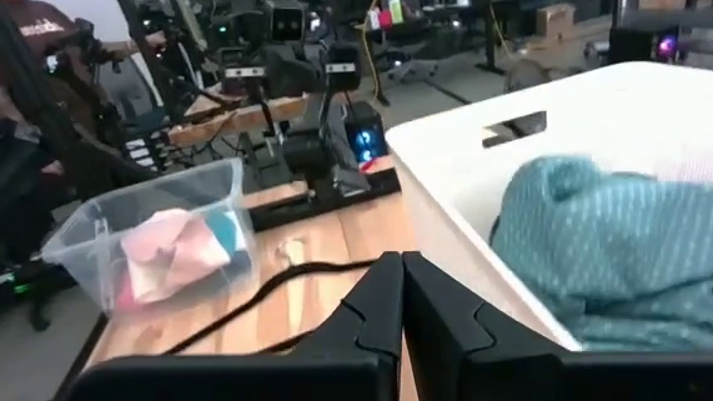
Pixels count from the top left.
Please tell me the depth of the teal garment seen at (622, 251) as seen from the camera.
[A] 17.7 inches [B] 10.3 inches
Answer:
B
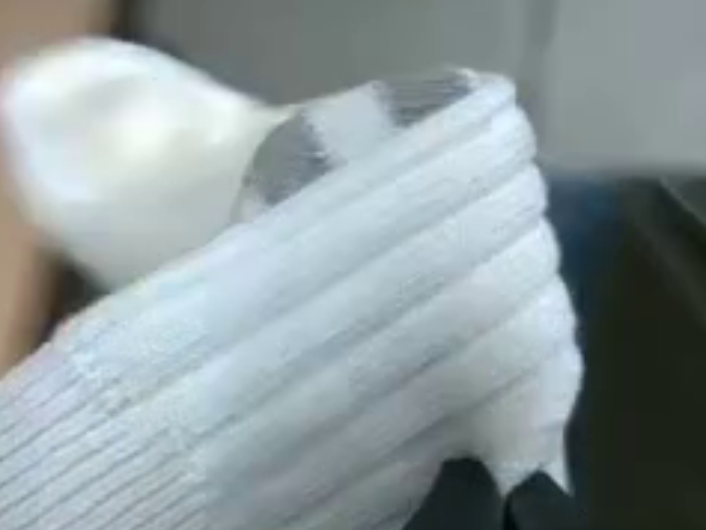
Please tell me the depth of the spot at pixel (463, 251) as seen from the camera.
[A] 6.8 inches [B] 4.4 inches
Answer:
B
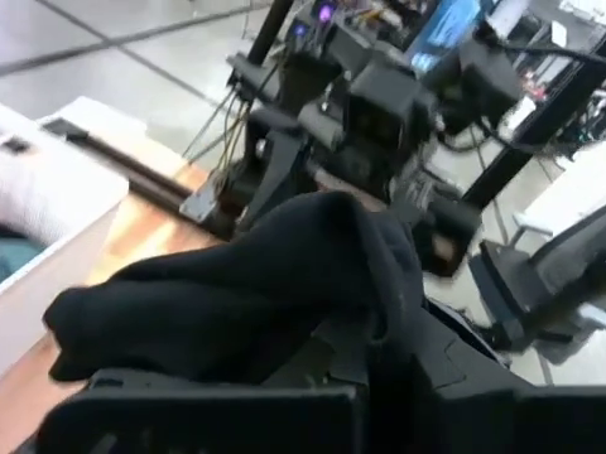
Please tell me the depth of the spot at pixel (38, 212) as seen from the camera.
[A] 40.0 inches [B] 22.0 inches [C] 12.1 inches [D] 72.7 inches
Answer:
B
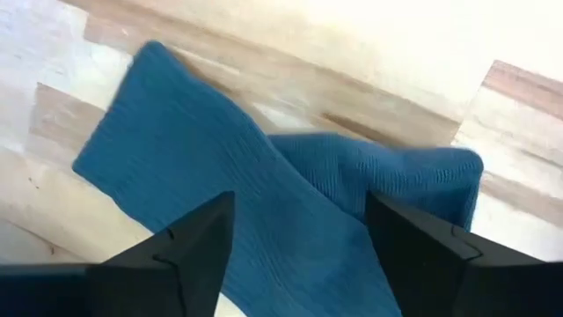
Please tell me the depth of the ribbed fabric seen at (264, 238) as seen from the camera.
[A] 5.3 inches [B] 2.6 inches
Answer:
A
